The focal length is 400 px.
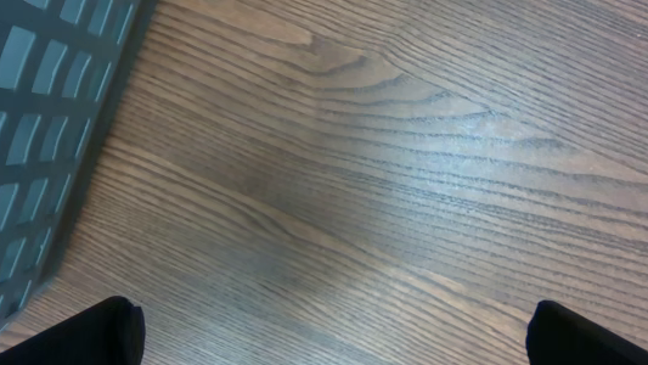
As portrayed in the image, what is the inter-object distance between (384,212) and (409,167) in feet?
0.117

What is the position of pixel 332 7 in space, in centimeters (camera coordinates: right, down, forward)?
(0.6, -12.0, 27.0)

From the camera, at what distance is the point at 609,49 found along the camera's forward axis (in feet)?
0.860

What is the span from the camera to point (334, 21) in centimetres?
27.1

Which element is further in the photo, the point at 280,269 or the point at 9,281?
the point at 280,269

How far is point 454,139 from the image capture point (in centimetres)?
27.2

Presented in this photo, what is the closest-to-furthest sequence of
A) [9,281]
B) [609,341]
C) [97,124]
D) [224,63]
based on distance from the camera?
[609,341], [9,281], [97,124], [224,63]

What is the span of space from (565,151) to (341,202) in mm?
159

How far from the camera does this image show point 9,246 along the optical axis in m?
0.210

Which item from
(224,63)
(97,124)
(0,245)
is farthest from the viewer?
(224,63)

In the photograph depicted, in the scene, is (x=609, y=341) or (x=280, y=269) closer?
(x=609, y=341)

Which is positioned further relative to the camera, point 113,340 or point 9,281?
point 9,281

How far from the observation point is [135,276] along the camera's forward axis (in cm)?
29.3

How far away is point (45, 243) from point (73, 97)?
98 mm

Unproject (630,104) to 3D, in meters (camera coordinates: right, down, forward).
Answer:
(0.209, -0.053, 0.264)

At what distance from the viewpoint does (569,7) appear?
262mm

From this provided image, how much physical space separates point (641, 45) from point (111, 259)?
402 mm

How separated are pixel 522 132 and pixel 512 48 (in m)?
0.057

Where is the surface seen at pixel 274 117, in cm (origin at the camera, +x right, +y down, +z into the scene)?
(-3.5, -4.6, 27.8)

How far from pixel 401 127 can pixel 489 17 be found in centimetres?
9.4

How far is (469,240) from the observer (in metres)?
0.277

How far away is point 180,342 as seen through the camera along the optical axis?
29.5cm

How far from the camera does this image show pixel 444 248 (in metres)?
0.278
